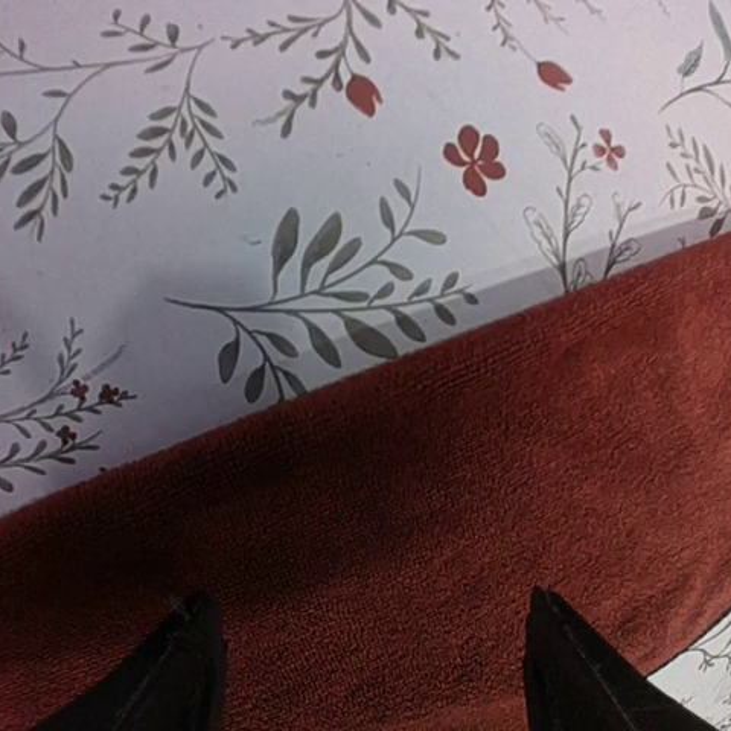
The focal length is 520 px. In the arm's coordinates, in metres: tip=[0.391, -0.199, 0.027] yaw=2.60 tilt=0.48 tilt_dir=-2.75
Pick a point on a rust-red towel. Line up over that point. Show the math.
Rust-red towel: pixel (623, 448)
Spot straight below the gripper: (351, 581)
Error right in the picture ≈ 0.077 m
Error up in the picture ≈ 0.024 m
Picture right, in the arm's axes = (cos(yaw), sin(yaw)) = (cos(2.60), sin(2.60)) = (-0.857, 0.516)
Picture up, in the arm's axes = (-sin(yaw), cos(yaw)) = (-0.516, -0.857)
Move = error right * picture right + error up * picture up = 0.077 * (-0.857, 0.516) + 0.024 * (-0.516, -0.857) = (-0.078, 0.019) m
Target = tip + move = (0.391, -0.199) + (-0.078, 0.019) = (0.313, -0.180) m
Length of the move = sqrt((-0.078)^2 + 0.019^2) = 0.080 m
Already lined up (within 0.02 m)? 0.080 >= 0.02, so no
